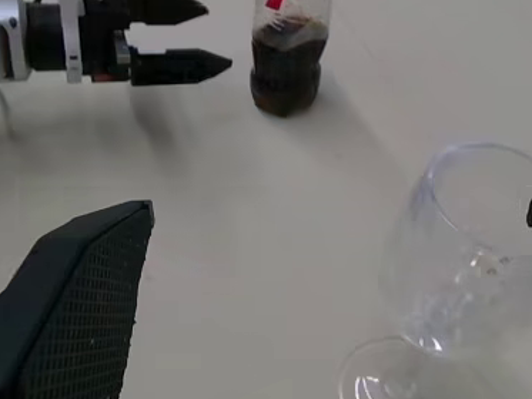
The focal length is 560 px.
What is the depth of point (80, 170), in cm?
42.9
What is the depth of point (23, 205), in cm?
40.2
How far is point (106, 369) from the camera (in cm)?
7.9
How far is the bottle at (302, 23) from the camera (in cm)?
44.6
